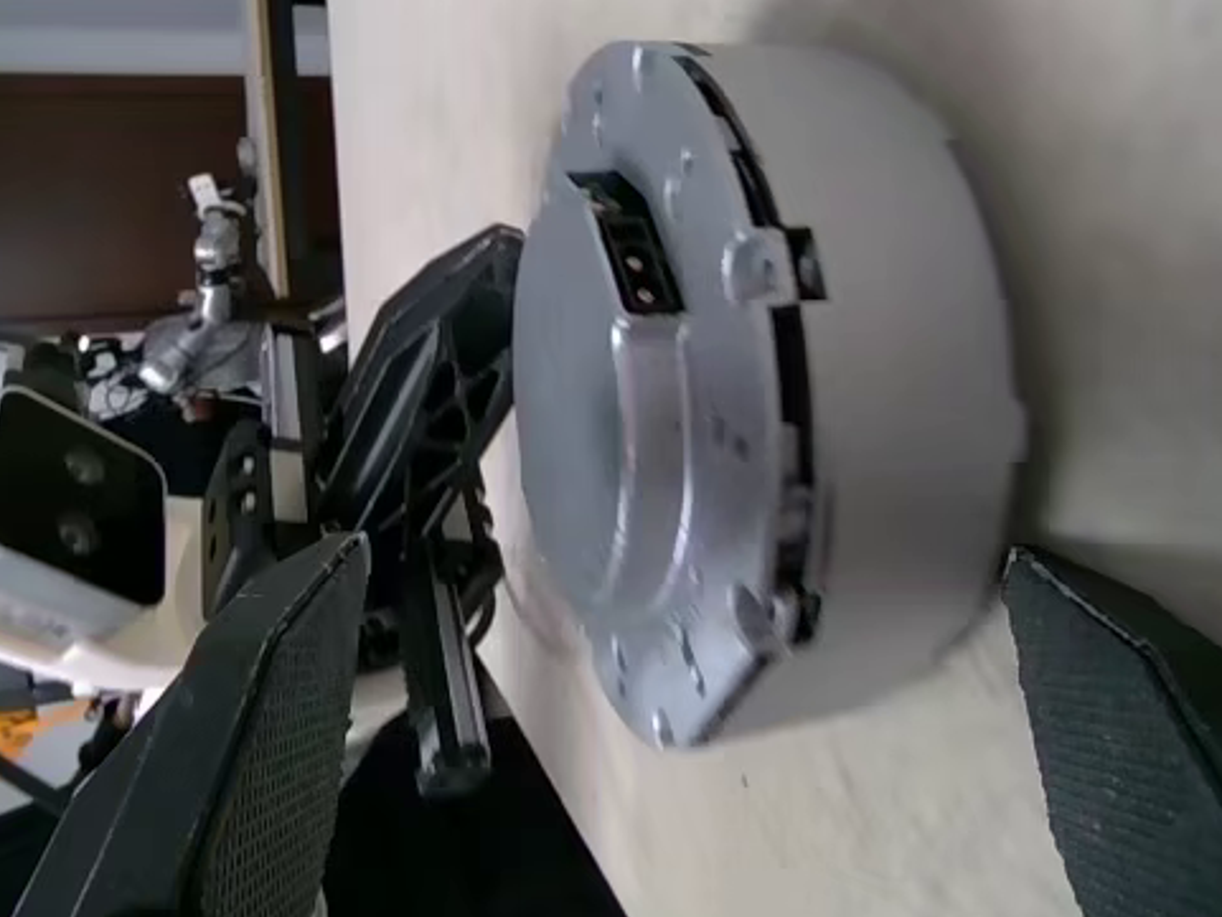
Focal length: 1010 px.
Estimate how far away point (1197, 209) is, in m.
0.085
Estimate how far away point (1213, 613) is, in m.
0.089
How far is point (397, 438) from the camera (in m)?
0.173
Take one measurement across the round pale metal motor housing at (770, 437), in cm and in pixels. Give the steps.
True size ≈ 6.8 cm
Edges: (707, 50), (816, 714)
Size in pixels = √((816 - 707)² + (714 - 50)²) = 673 px
